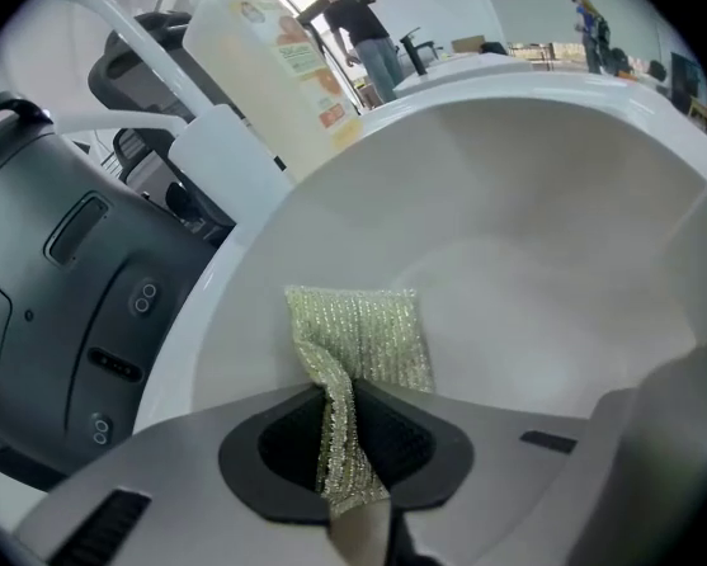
Point (307, 260) vs point (302, 390), which is nearer the lens? Answer in a sentence. Answer: Between point (307, 260) and point (302, 390), the one more in the foreground is point (302, 390).
Guess how far point (324, 213) is from the lens. I need it in cm. Answer in a sentence. Answer: Along the camera's viewing axis, point (324, 213) is 12.4 centimeters out.
Estimate the camera's range to point (320, 295). I need it in cm. Answer in a sentence. Answer: The range from the camera to point (320, 295) is 12.8 centimeters.
What's the distance from my viewpoint to point (462, 222) (cm)? Answer in a sentence. Answer: As far as I can tell, point (462, 222) is 13.2 centimeters from the camera.
